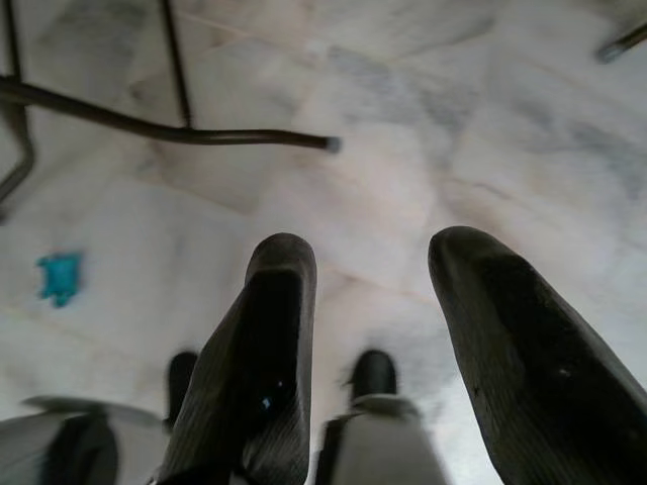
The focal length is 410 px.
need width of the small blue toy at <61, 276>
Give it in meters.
It's about 0.065m across.
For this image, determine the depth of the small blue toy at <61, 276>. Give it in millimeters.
Looks like 669mm.
